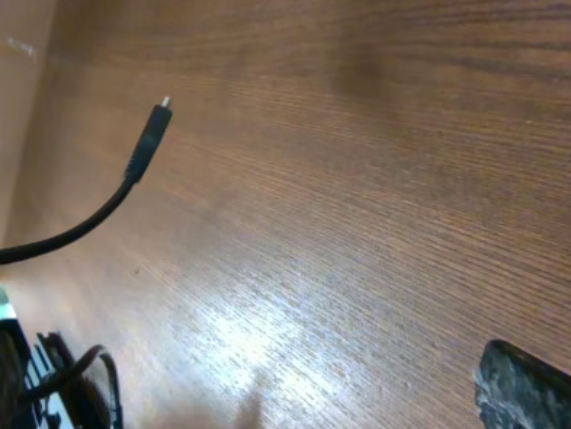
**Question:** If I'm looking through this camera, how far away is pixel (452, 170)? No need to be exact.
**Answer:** Around 21cm.

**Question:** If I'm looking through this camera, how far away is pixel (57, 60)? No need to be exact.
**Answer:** Around 70cm.

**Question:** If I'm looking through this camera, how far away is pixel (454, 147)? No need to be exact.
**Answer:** Around 21cm.

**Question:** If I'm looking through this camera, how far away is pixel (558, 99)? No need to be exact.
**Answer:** Around 18cm.

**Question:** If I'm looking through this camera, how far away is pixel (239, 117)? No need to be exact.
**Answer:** Around 33cm.

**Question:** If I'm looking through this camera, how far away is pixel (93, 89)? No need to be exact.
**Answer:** Around 56cm.

